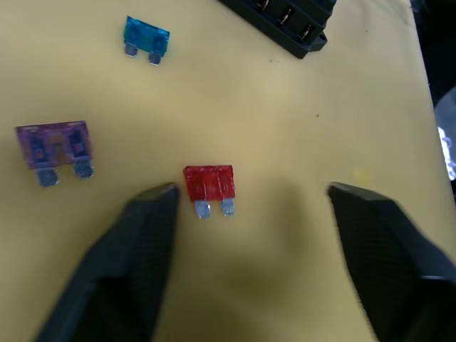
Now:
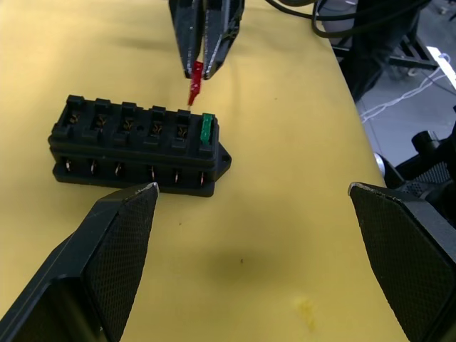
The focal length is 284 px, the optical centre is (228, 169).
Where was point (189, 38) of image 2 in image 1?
out of view
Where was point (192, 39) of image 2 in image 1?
out of view
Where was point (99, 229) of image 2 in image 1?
on the gripper
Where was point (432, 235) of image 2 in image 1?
on the gripper
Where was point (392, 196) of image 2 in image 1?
on the gripper
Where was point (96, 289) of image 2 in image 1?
on the gripper
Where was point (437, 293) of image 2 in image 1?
on the gripper
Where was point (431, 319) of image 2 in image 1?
on the gripper
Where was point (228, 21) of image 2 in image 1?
out of view
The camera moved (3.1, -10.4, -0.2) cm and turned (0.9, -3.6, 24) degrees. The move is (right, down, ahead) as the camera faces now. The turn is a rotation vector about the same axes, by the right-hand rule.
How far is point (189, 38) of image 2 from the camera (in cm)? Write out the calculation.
In image 1: out of view, so can't triangulate
Estimated depth ≈ 13.6 cm
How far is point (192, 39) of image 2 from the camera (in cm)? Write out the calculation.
In image 1: out of view, so can't triangulate
Estimated depth ≈ 13.5 cm
